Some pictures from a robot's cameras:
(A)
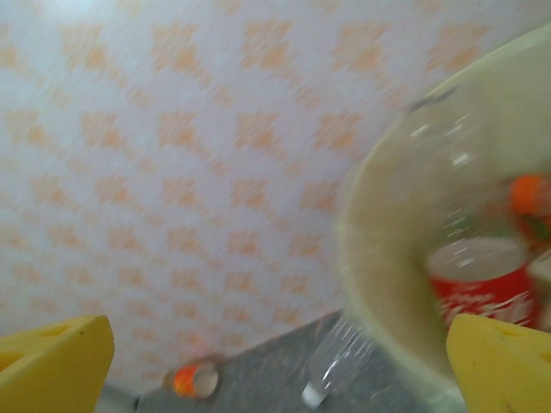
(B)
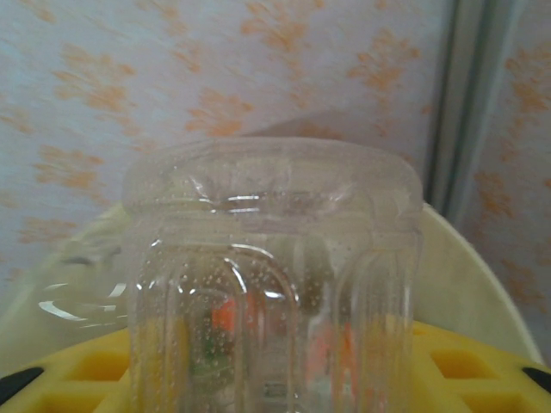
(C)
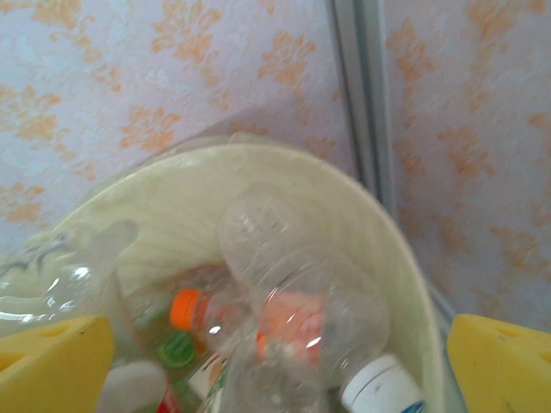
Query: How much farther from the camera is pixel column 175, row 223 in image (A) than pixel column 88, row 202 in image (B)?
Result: 16.8 cm.
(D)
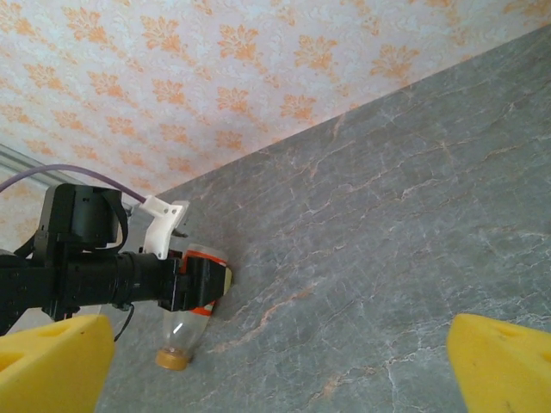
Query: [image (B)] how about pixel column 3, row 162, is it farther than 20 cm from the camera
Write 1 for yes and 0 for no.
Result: 1
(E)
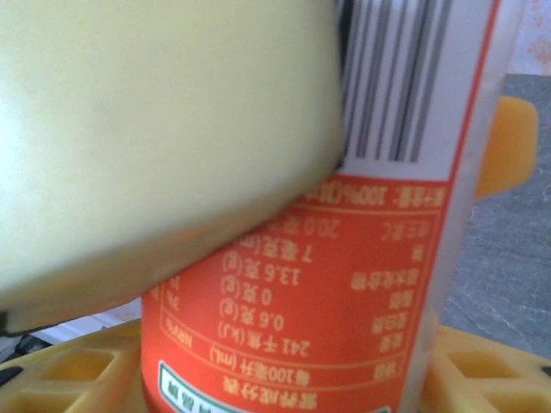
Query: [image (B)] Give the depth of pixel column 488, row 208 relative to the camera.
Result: 33.5 cm.
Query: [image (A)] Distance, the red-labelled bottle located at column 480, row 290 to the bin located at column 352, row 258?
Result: 8.1 cm.
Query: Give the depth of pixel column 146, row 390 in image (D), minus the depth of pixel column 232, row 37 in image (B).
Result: 24.0 cm.
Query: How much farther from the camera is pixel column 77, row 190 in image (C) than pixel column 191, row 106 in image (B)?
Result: 4.8 cm.
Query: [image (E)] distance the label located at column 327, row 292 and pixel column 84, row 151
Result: 3.4 cm.
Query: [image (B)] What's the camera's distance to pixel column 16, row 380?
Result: 6.0 cm.
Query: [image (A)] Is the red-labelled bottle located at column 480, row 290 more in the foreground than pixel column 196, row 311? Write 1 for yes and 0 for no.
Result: 1
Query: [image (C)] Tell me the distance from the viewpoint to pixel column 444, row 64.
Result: 23.9 cm.
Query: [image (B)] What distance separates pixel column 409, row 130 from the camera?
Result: 33.6 cm.
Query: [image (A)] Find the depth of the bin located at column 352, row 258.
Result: 23.5 cm.
